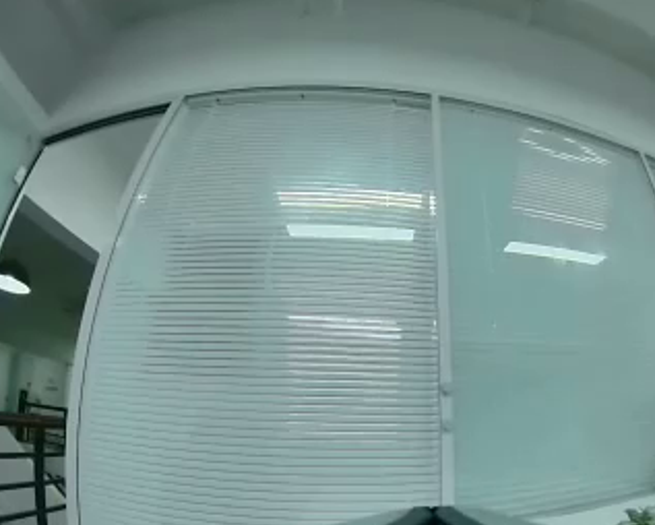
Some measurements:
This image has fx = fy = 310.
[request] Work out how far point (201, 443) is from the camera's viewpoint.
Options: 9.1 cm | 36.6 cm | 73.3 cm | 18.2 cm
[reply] 73.3 cm
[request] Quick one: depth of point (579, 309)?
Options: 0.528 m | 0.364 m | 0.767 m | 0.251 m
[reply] 0.767 m
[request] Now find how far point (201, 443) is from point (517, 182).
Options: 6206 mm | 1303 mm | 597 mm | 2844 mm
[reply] 1303 mm
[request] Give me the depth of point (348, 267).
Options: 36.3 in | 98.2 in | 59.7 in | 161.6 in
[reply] 36.3 in
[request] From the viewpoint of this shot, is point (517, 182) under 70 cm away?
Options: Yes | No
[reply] No
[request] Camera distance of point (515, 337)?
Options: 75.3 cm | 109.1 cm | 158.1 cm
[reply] 75.3 cm
